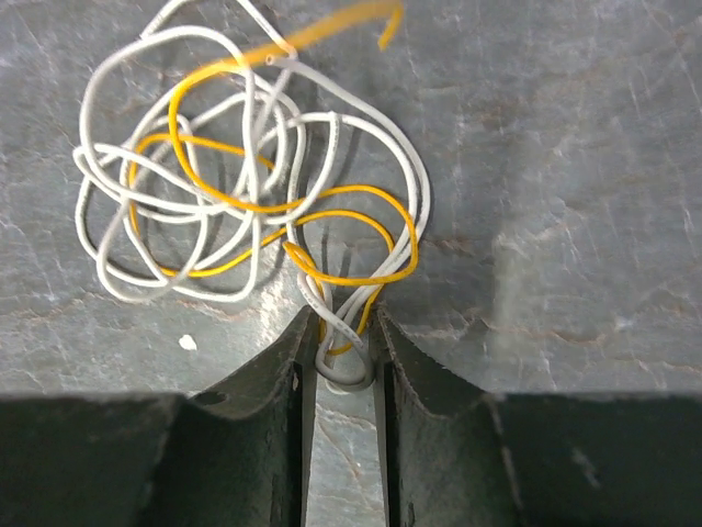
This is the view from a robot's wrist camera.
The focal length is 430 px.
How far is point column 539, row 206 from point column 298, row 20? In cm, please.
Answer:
10.0 centimeters
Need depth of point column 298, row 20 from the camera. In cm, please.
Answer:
14.2 centimeters
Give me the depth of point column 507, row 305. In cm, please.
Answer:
14.3 centimeters
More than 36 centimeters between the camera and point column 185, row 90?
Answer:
No
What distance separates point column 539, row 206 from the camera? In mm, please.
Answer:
136 millimeters
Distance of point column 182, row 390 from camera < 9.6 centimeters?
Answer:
No
